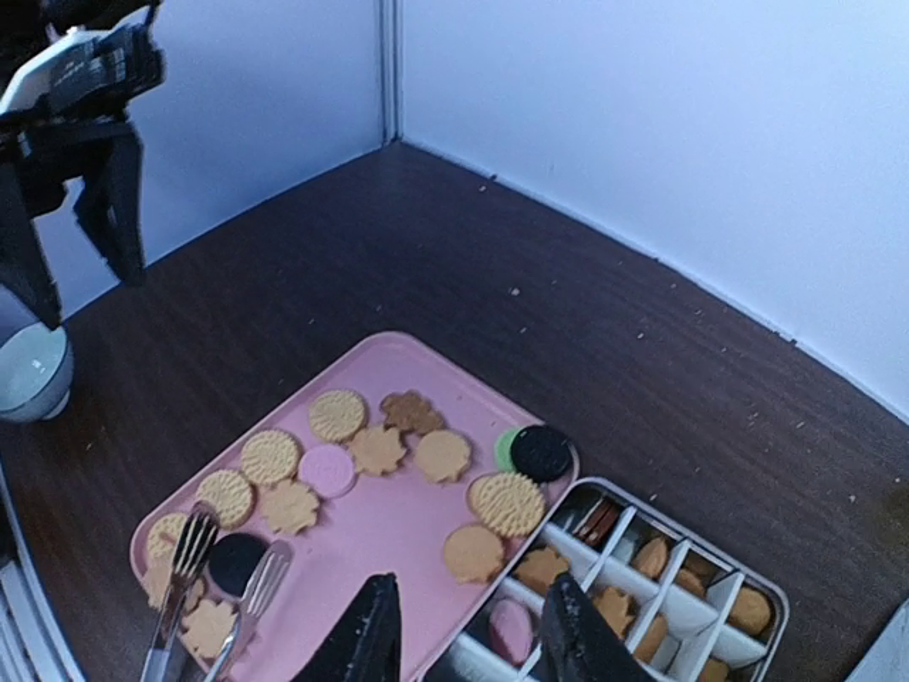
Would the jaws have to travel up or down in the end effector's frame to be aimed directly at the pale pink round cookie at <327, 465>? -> down
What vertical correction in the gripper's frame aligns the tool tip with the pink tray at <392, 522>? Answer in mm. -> 163 mm down
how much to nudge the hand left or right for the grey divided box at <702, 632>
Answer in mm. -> 153 mm right
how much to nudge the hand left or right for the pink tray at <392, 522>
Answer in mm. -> 51 mm left
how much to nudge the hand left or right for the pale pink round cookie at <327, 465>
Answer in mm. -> 103 mm left
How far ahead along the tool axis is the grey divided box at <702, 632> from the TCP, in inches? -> 3.3 in
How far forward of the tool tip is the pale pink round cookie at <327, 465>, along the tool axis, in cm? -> 21.5 cm
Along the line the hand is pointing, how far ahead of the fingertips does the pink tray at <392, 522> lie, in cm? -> 18.2 cm
